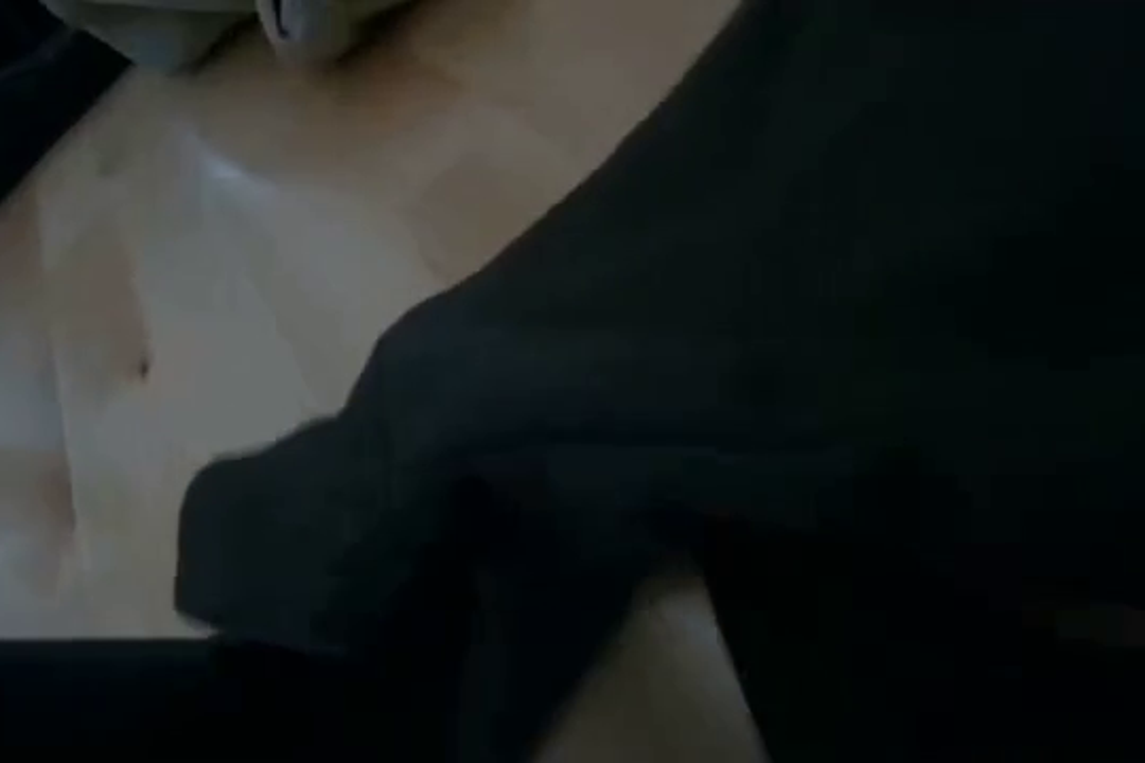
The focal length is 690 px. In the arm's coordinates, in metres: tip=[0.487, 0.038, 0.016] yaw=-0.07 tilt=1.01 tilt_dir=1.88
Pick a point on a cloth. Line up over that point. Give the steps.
Cloth: at (825, 335)
Going straight down, the gripper lands at: (603, 515)
Gap right in the image: about 0.039 m
Gap up in the image: about 0.024 m
Image right, in the arm's axes = (cos(yaw), sin(yaw)) = (cos(-0.07), sin(-0.07)) = (0.998, -0.070)
Image up, in the arm's axes = (-sin(yaw), cos(yaw)) = (0.070, 0.998)
Move = gap right * image right + gap up * image up = 0.039 * (0.998, -0.070) + 0.024 * (0.070, 0.998) = (0.041, 0.021) m
Goal = tip + move = (0.487, 0.038) + (0.041, 0.021) = (0.528, 0.059) m
Distance to move = sqrt(0.041^2 + 0.021^2) = 0.046 m
Lined up before moving (within 0.02 m)? 0.046 >= 0.02, so no
